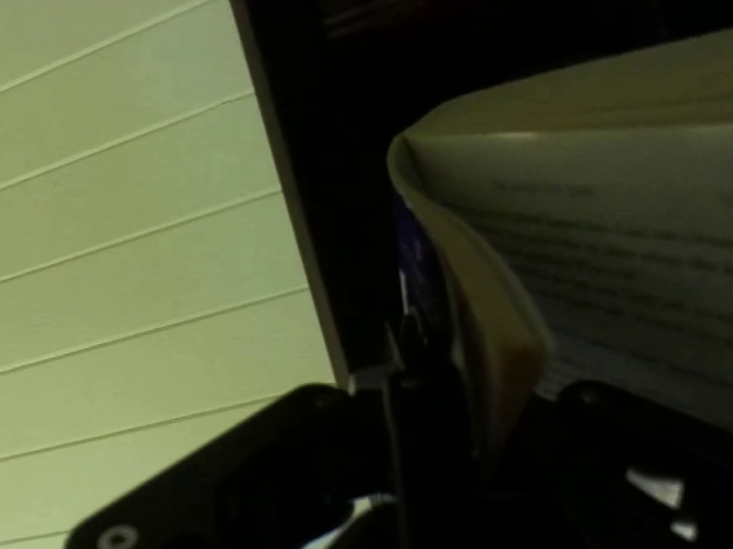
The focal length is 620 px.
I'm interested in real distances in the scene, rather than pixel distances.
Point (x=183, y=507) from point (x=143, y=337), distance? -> Approximately 46.2 centimetres.
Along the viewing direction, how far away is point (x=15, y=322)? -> That's 53.6 centimetres.
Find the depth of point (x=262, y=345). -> 50.4 centimetres, roughly.
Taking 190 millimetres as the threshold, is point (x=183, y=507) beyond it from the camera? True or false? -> false
